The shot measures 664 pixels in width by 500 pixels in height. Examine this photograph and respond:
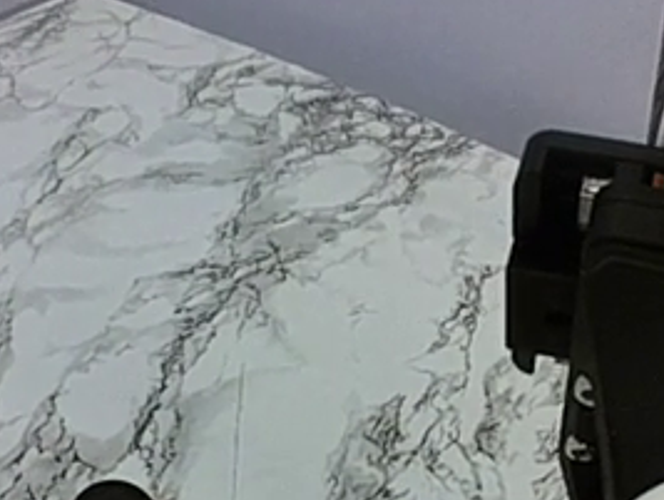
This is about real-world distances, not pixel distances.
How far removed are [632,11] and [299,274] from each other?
35.3 cm

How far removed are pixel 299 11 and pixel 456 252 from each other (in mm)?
333

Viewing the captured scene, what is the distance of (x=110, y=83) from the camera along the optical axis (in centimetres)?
65.0

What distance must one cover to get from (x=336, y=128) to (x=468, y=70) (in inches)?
5.80

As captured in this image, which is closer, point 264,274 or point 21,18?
point 264,274

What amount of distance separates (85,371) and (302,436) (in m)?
0.117

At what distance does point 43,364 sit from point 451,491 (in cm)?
21.8

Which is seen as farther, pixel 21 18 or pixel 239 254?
pixel 21 18

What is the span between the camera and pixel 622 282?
5.03 inches

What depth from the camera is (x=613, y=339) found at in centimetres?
12.5

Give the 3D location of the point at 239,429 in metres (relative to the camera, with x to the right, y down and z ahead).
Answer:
(-0.046, 0.087, 0.408)

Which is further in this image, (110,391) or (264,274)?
(264,274)

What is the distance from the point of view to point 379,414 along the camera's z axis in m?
0.431

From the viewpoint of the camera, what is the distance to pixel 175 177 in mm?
564

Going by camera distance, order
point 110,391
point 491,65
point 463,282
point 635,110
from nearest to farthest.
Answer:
point 110,391, point 463,282, point 635,110, point 491,65

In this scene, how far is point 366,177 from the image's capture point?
23.80 inches

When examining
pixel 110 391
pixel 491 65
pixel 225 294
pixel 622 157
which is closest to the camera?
pixel 622 157

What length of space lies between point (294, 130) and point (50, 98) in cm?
19.0

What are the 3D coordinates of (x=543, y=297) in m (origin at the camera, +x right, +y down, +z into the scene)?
(0.041, 0.009, 0.160)

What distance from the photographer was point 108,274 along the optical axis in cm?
47.8

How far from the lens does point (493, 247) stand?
0.568 metres

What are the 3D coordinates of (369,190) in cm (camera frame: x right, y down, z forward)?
(2.6, -4.2, 59.5)

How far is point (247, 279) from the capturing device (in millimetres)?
495
